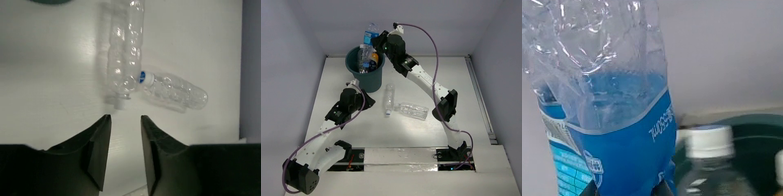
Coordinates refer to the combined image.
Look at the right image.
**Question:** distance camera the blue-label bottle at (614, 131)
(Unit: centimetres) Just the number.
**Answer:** 11.3

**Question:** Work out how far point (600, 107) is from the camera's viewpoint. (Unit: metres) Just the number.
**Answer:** 0.114

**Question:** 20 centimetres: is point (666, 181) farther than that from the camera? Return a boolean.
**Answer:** false

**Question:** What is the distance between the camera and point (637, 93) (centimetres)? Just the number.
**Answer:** 11.5

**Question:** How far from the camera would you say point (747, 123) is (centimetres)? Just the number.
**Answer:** 30.2

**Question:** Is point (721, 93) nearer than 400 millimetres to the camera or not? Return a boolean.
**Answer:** false

